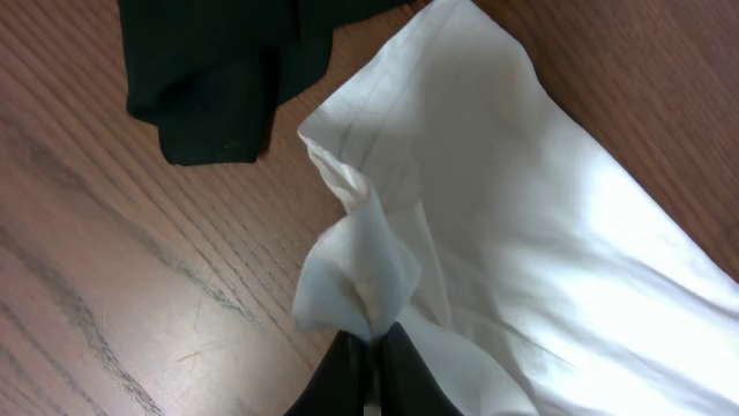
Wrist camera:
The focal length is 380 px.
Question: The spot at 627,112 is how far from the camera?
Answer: 0.240 metres

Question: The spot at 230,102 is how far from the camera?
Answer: 0.173 metres

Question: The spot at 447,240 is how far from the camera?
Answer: 0.220 metres

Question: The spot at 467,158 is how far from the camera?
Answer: 0.223 metres

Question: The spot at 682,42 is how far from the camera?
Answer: 0.249 metres

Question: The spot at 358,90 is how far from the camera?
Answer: 0.212 metres

